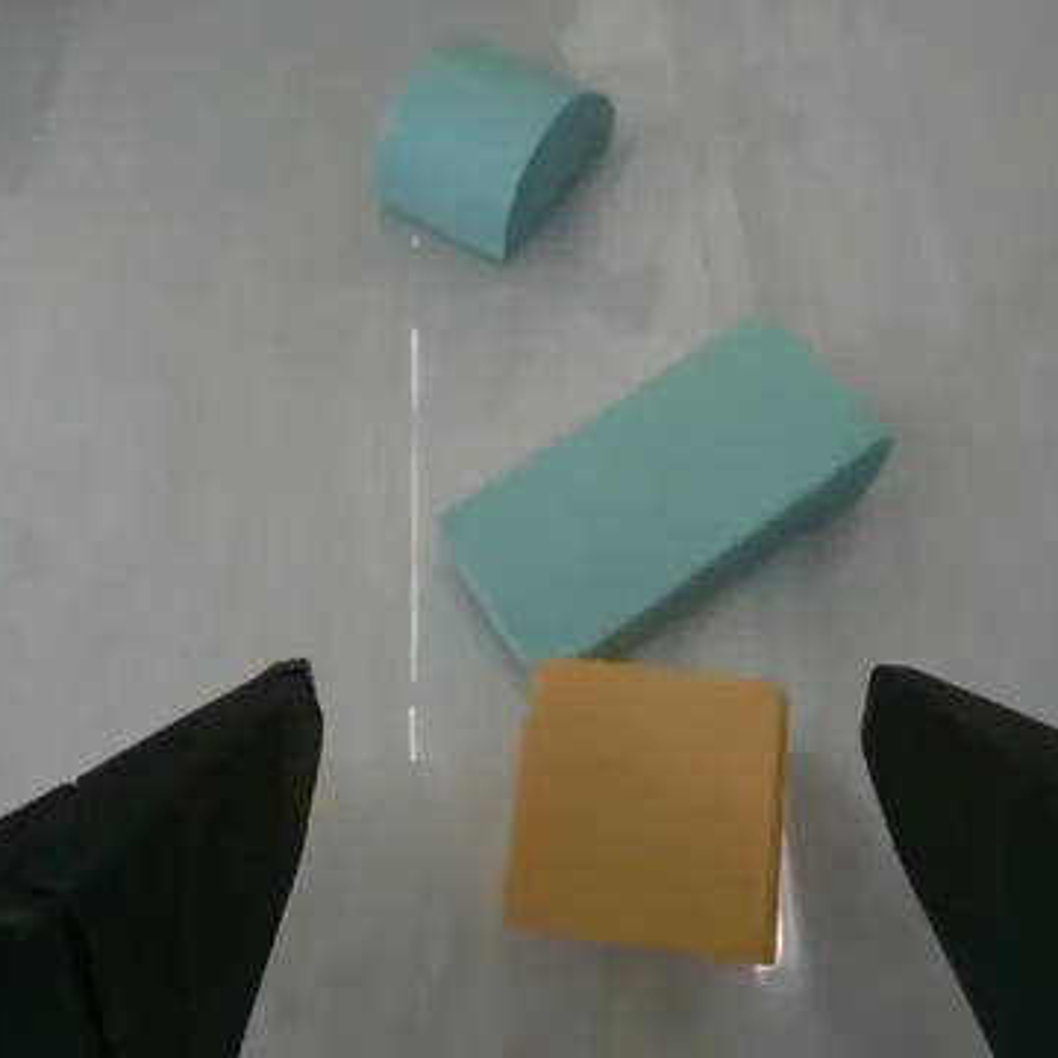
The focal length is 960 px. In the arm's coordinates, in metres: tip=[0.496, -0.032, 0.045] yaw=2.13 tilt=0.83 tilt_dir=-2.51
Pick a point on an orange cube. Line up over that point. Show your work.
Orange cube: pixel (648, 809)
Going straight down, the gripper lands at: (598, 703)
Offset right in the image: about 0.004 m
Offset up in the image: about -0.012 m
Image right, in the arm's axes = (cos(yaw), sin(yaw)) = (cos(2.13), sin(2.13)) = (-0.531, 0.848)
Image up, in the arm's axes = (-sin(yaw), cos(yaw)) = (-0.848, -0.531)
Move = offset right * image right + offset up * image up = 0.004 * (-0.531, 0.848) + (-0.012) * (-0.848, -0.531) = (0.008, 0.010) m
Target = tip + move = (0.496, -0.032) + (0.008, 0.010) = (0.504, -0.022) m
Distance to move = sqrt(0.008^2 + 0.010^2) = 0.013 m
Lined up before moving (within 0.02 m)? 0.013 < 0.02, so yes
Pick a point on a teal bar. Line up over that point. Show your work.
Teal bar: pixel (665, 486)
Going straight down, the gripper lands at: (598, 703)
Offset right in the image: about 0.011 m
Offset up in the image: about 0.034 m
Image right, in the arm's axes = (cos(yaw), sin(yaw)) = (cos(2.13), sin(2.13)) = (-0.531, 0.848)
Image up, in the arm's axes = (-sin(yaw), cos(yaw)) = (-0.848, -0.531)
Move = offset right * image right + offset up * image up = 0.011 * (-0.531, 0.848) + 0.034 * (-0.848, -0.531) = (-0.035, -0.009) m
Target = tip + move = (0.496, -0.032) + (-0.035, -0.009) = (0.461, -0.041) m
Distance to move = sqrt((-0.035)^2 + (-0.009)^2) = 0.036 m
Lined up before moving (within 0.02 m)? 0.036 >= 0.02, so no
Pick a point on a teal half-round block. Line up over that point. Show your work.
Teal half-round block: pixel (489, 148)
Going straight down, the gripper lands at: (598, 703)
Offset right in the image: about -0.014 m
Offset up in the image: about 0.095 m
Image right, in the arm's axes = (cos(yaw), sin(yaw)) = (cos(2.13), sin(2.13)) = (-0.531, 0.848)
Image up, in the arm's axes = (-sin(yaw), cos(yaw)) = (-0.848, -0.531)
Move = offset right * image right + offset up * image up = -0.014 * (-0.531, 0.848) + 0.095 * (-0.848, -0.531) = (-0.073, -0.062) m
Target = tip + move = (0.496, -0.032) + (-0.073, -0.062) = (0.423, -0.094) m
Distance to move = sqrt((-0.073)^2 + (-0.062)^2) = 0.096 m
Lined up before moving (within 0.02 m)? 0.096 >= 0.02, so no
